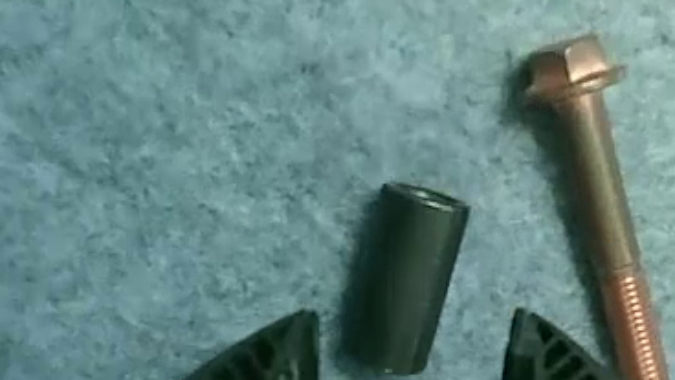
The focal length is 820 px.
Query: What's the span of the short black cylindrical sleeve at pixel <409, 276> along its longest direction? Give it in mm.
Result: Roughly 36 mm.
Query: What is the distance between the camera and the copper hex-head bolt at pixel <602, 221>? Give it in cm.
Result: Roughly 16.4 cm.
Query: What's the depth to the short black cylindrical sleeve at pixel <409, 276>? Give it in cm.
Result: Roughly 15.7 cm.
